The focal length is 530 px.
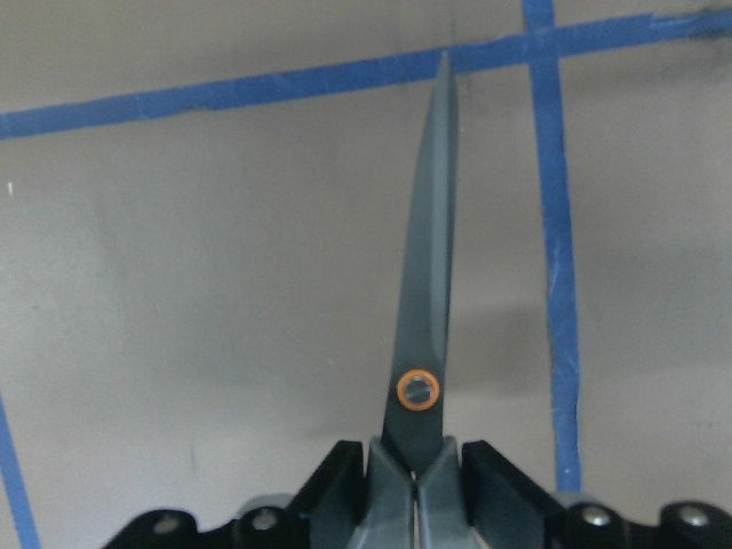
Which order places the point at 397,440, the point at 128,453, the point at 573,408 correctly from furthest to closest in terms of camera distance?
1. the point at 128,453
2. the point at 573,408
3. the point at 397,440

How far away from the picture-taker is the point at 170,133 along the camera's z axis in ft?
0.664

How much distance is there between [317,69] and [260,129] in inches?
1.21

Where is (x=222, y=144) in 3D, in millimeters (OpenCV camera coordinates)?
(-56, -49, 201)

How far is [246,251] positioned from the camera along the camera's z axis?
0.208 metres

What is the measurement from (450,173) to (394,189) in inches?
1.48

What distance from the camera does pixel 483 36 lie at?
18.7 centimetres

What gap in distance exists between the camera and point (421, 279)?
0.143m

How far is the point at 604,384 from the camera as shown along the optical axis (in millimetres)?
205

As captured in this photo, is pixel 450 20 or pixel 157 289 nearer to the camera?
pixel 450 20

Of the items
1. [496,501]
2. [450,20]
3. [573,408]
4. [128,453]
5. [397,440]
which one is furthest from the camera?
[128,453]

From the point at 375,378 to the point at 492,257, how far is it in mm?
66

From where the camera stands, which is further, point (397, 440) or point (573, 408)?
point (573, 408)

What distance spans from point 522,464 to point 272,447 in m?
0.102

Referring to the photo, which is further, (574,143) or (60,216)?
(60,216)

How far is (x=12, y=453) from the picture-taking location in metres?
0.233

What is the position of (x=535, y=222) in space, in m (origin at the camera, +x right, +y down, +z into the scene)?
(0.061, -0.019, 0.196)

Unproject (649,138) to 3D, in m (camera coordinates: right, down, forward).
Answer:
(0.099, -0.048, 0.188)

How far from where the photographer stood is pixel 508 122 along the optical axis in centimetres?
19.1

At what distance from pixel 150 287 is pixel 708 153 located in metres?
0.216

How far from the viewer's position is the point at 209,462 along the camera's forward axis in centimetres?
22.5

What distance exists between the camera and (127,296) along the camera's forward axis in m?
0.216

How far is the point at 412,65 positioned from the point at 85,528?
0.795 ft
